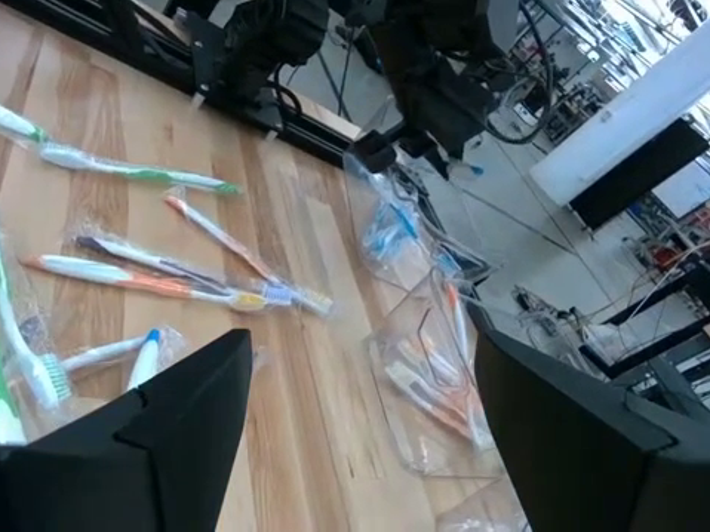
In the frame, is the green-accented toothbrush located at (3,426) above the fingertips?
No.
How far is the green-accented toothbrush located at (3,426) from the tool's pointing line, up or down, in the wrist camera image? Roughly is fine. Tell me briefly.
Roughly 9 cm down.
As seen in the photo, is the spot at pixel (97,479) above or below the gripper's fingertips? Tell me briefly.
The spot at pixel (97,479) appears below the gripper's fingertips in the photo.
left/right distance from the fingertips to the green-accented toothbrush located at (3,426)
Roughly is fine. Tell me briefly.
It's 16 cm to the left.
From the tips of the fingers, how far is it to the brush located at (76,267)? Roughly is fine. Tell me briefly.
Close to 28 cm.
